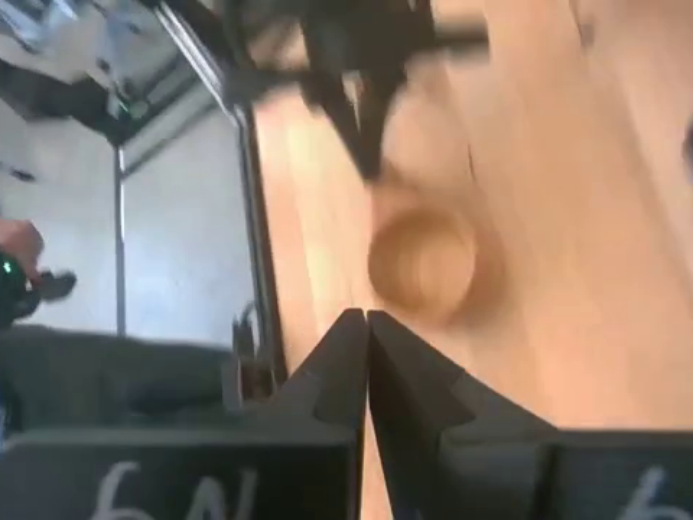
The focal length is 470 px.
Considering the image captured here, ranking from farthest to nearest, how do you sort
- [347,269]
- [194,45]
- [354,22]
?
[194,45] > [347,269] > [354,22]

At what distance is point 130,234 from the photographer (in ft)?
7.887

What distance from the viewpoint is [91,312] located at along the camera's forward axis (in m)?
2.493

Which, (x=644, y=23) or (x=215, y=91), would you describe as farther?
(x=215, y=91)

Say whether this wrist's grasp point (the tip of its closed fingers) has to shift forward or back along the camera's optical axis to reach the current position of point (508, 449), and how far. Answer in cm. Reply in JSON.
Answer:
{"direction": "back", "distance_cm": 6.2}

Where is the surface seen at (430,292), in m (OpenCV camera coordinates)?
(0.069, 0.027, 0.392)

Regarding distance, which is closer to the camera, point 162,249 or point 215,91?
point 215,91

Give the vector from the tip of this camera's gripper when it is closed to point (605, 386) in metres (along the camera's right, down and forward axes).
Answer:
(0.162, 0.063, 0.200)

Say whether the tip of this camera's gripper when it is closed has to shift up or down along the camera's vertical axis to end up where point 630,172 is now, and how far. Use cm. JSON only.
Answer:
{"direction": "up", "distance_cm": 7.8}

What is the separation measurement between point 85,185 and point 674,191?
3.112m

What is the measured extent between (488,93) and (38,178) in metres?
3.711

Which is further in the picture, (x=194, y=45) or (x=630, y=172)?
(x=194, y=45)

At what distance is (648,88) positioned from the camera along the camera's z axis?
0.326 m

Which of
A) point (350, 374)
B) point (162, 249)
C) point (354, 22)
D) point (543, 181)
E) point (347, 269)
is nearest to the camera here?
point (350, 374)

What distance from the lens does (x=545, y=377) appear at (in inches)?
13.03

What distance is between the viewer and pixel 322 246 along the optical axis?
18.51 inches

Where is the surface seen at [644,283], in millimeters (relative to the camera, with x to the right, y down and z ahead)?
(191, 15, 307)

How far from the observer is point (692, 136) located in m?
0.306

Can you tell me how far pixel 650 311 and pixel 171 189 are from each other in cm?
224.6

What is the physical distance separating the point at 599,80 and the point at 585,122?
0.032 metres

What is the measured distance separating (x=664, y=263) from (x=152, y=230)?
231.1 centimetres

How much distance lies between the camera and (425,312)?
390 millimetres

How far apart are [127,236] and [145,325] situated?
538mm

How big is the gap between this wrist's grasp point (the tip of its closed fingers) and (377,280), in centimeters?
29.6

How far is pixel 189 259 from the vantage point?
2065mm

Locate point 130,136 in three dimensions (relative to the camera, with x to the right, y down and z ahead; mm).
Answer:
(-346, -198, 734)

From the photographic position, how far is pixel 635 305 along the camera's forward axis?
1.008 feet
